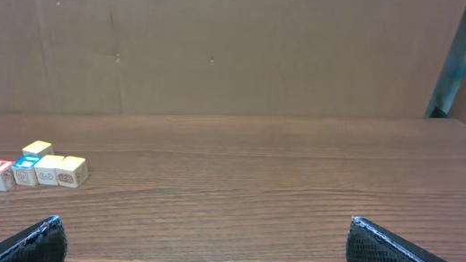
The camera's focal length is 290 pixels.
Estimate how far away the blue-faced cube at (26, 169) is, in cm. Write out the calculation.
Real span ≈ 4.1 cm
Edge pixels: (26, 156), (26, 185)
Span in the image = 185 − 156 = 29 px
Distance = focal length × real span / span in the image = 290 × 4.1 / 29 = 41.0 cm
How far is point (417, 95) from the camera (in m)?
0.63
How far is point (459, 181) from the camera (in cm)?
43.1
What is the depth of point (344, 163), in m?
0.47
